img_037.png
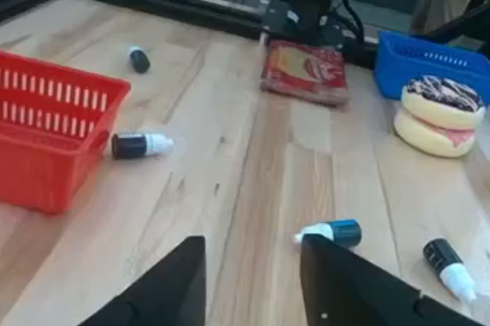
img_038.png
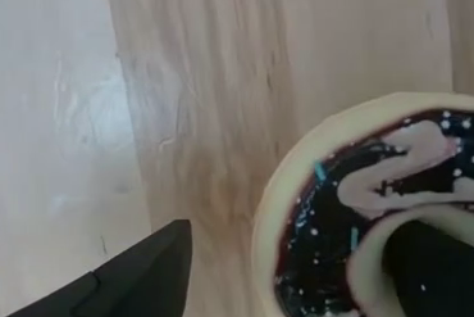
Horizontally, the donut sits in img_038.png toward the right.
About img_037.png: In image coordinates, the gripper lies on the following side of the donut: left.
